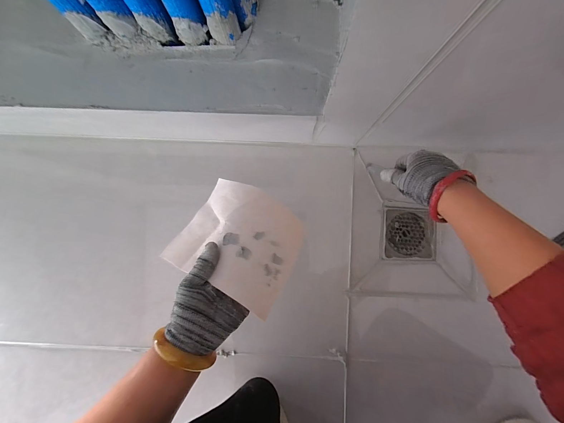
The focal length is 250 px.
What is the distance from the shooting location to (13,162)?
0.461 meters

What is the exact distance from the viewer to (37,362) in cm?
45.6

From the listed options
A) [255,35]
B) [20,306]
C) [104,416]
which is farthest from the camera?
[20,306]

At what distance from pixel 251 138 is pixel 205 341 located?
0.330 m

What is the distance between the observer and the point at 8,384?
0.459 m

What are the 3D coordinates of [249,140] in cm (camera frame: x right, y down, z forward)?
(-5.9, -13.0, 45.5)

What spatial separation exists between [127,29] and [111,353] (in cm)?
51.9

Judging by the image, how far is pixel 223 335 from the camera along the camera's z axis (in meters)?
0.283

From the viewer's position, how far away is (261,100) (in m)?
0.338

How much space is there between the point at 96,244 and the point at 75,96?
0.260 m

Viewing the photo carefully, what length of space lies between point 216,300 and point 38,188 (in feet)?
1.403

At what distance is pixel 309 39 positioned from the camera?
333mm

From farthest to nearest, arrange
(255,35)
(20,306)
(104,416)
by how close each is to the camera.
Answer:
1. (20,306)
2. (255,35)
3. (104,416)

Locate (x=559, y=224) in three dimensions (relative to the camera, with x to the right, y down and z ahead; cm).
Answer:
(50.0, 2.4, 44.8)

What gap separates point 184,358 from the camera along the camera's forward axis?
26.5 cm

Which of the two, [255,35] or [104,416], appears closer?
[104,416]

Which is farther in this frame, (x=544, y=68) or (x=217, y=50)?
(x=544, y=68)

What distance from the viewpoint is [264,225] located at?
0.332 meters

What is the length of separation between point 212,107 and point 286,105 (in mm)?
102

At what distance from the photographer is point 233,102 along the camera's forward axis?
0.342 metres

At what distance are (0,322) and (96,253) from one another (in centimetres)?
20.0

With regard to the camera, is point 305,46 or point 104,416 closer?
point 104,416

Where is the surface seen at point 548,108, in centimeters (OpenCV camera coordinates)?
(48.8, -18.9, 45.6)
